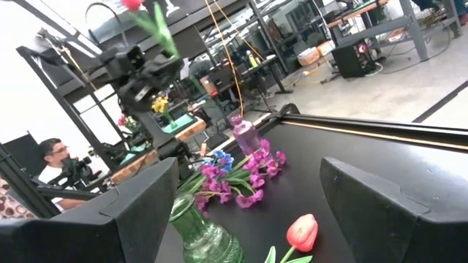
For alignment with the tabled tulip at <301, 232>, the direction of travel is right.
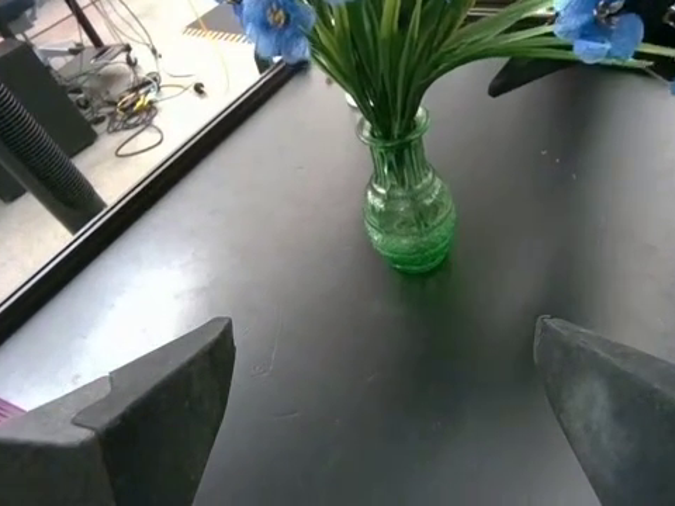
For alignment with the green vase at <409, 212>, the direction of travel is right.
